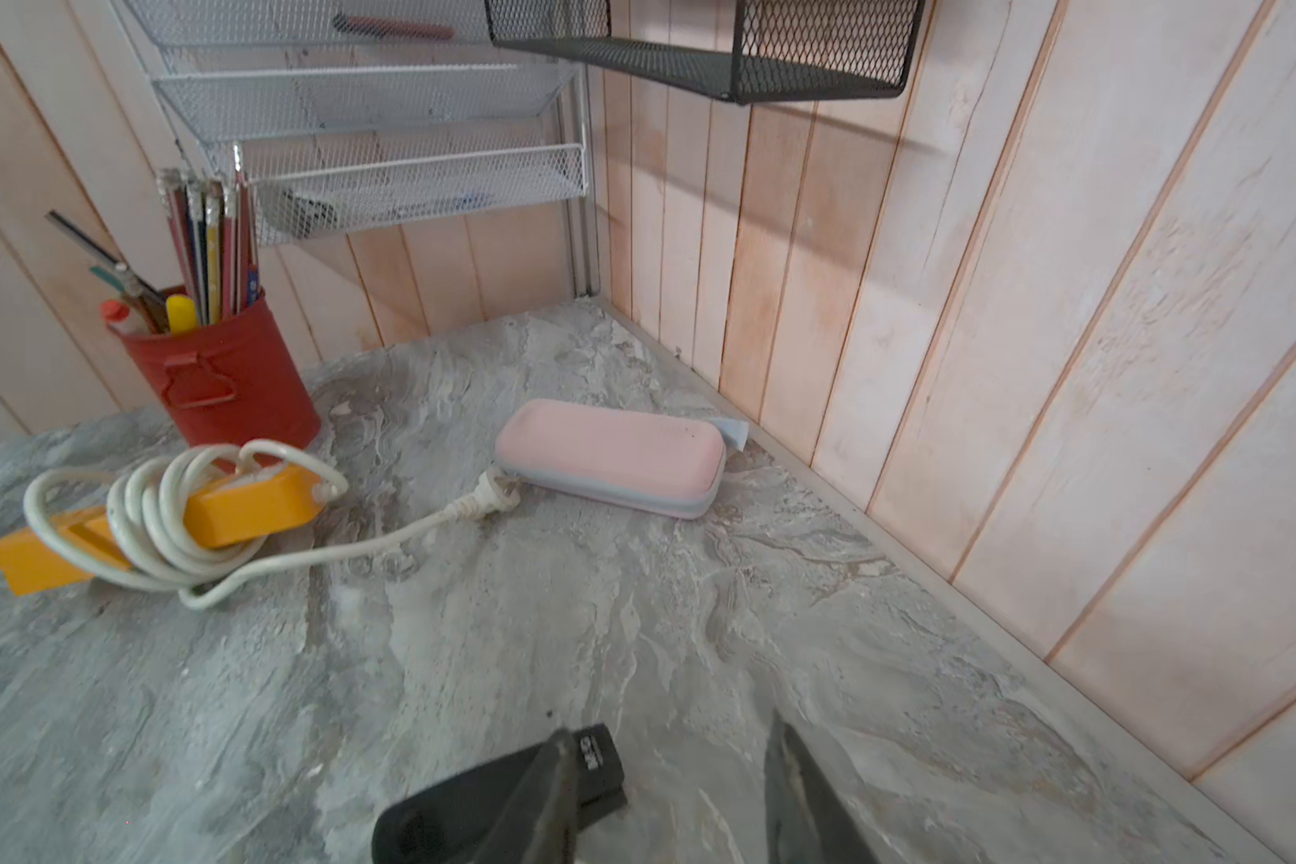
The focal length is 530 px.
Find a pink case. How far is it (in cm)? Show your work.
Position in the image: (640, 460)
Opposite edges: (502, 430), (721, 475)
Size in pixels = sqrt((721 - 502)**2 + (475 - 430)**2) = 224 px
Real size ~ 17.4 cm
Distance from the camera = focal length * real size / size in pixels = 530 * 17.4 / 224 = 41.2 cm
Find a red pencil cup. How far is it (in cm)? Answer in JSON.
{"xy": [225, 381], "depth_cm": 38.7}
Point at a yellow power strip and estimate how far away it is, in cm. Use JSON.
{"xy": [236, 510], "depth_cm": 32.4}
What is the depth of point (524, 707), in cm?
29.0
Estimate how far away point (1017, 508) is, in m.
0.329
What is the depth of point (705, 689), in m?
0.299
